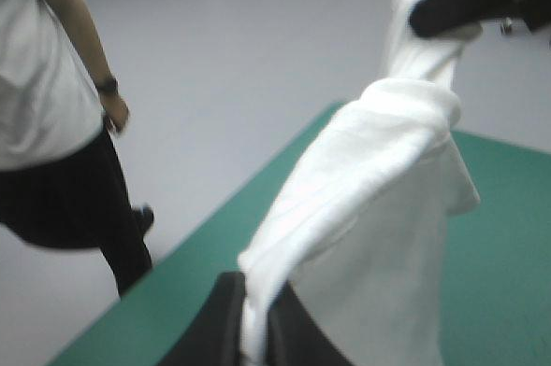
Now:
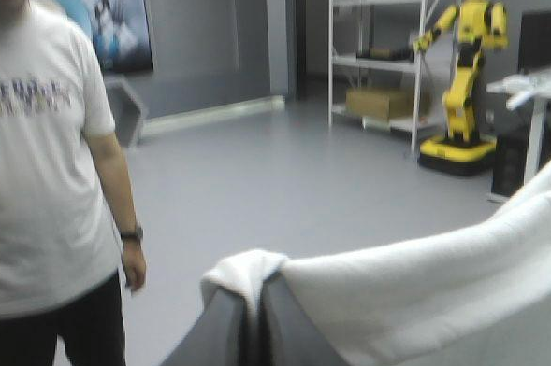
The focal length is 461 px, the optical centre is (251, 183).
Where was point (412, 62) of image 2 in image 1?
out of view
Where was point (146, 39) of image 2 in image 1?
out of view
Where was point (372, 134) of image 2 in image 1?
out of view
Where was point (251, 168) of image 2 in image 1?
[183, 25]
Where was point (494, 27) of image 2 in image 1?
out of view
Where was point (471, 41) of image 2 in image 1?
out of view
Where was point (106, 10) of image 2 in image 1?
out of view
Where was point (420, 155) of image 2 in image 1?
out of view
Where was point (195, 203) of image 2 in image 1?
[136, 79]
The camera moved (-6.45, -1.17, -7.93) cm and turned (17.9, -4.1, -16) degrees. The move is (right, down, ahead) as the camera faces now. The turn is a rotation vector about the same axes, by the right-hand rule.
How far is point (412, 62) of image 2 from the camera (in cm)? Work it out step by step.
In image 1: out of view, so can't triangulate
Depth ≈ 409.3 cm
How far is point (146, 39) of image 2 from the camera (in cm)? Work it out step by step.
In image 1: out of view, so can't triangulate
Depth ≈ 433.2 cm
